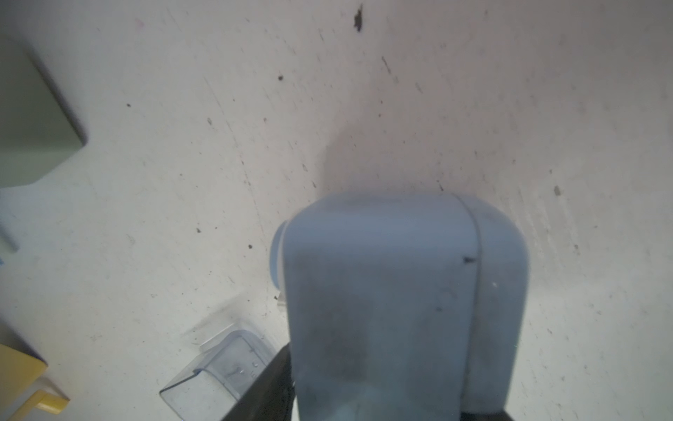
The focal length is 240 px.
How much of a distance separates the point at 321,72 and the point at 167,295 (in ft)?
0.507

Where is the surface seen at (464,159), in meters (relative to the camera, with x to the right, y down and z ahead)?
(0.046, -0.021, 0.092)

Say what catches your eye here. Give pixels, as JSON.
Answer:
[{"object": "grey-blue pencil sharpener", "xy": [381, 291]}]

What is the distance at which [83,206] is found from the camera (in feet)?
0.455

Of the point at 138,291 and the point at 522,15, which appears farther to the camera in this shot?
the point at 138,291

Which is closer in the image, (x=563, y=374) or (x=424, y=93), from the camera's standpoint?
(x=424, y=93)

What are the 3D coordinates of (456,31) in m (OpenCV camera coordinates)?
(0.037, -0.059, 0.080)

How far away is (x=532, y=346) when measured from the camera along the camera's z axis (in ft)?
0.362

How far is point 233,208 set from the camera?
0.119 meters

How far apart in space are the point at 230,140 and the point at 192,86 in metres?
0.026

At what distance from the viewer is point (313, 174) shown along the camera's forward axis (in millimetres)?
105

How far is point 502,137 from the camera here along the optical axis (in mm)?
87

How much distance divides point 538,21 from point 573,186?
0.179 ft

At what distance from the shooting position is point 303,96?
0.316 feet

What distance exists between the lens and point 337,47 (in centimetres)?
8.9

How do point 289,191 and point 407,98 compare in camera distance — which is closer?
point 407,98

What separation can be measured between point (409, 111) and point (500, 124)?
3.3 centimetres

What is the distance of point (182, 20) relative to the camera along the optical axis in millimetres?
97
